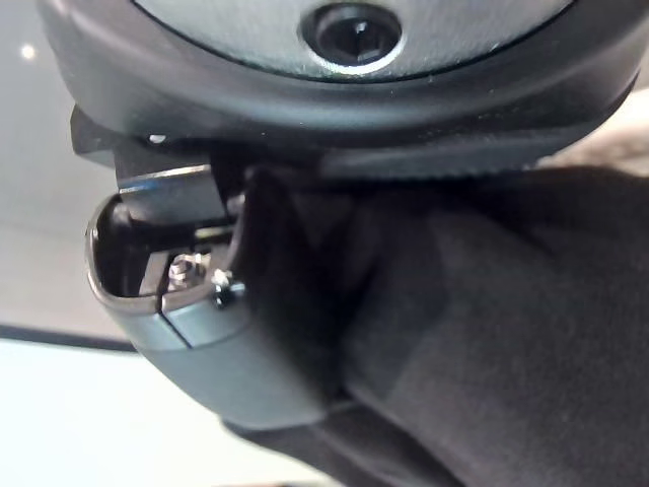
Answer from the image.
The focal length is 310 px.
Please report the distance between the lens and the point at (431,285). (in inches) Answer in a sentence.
In camera coordinates, the point at (431,285) has a depth of 2.6 in.
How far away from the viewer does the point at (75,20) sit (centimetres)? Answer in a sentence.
The camera sees the point at (75,20) at a depth of 3.8 cm.
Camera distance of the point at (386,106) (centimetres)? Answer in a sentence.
In this image, the depth of the point at (386,106) is roughly 4.3 cm.
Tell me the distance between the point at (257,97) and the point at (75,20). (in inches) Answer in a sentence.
A straight line from the point at (257,97) to the point at (75,20) would be 1.0 in long.
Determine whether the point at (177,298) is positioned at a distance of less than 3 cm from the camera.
no
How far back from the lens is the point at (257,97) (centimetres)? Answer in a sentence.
From the lens, the point at (257,97) is about 4.1 cm away.
